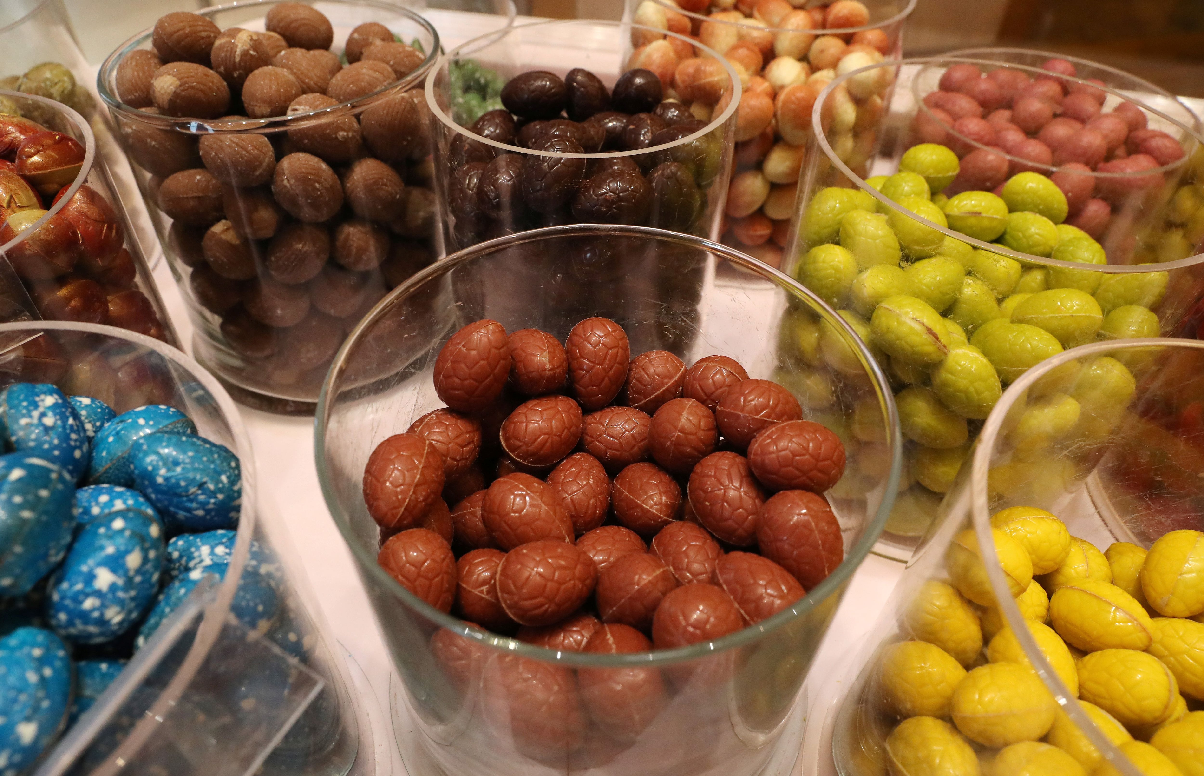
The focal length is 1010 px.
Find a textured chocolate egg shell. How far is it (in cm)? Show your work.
Location: (544, 581)
Endpoints: (497, 597), (592, 565)
Span in pixels = sqrt((592 - 497)^2 + (597 - 565)^2) = 100 px
Actual span: about 3.0 cm
Distance from the camera = focal length * actual span / span in pixels = 1010 * 3.0 / 100 = 30.3 cm
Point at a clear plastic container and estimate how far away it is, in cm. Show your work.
Location: (568, 198)
Endpoints: (434, 123), (730, 159)
Span in pixels = sqrt((730 - 434)^2 + (159 - 123)^2) = 298 px
Actual span: about 13.0 cm
Distance from the camera = focal length * actual span / span in pixels = 1010 * 13.0 / 298 = 44.1 cm
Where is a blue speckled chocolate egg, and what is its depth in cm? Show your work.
Location: (104, 582)
Endpoints: (64, 636), (140, 533)
Span in pixels = sqrt((140 - 64)^2 + (636 - 533)^2) = 128 px
Actual span: about 3.4 cm
Distance from the camera = focal length * actual span / span in pixels = 1010 * 3.4 / 128 = 26.8 cm
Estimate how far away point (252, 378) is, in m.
0.485
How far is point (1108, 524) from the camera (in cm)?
40.8
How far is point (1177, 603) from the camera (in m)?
0.347
